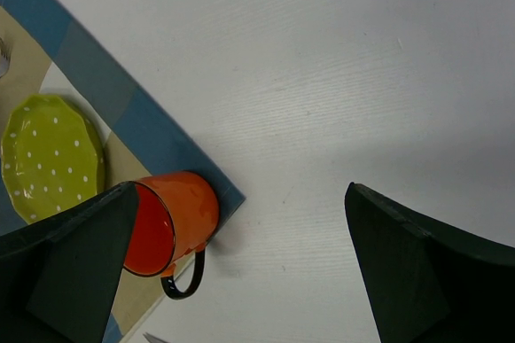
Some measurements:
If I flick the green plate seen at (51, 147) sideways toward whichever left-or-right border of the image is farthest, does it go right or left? Right.
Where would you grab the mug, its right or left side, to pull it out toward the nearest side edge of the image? Left.
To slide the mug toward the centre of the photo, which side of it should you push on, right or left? Left.
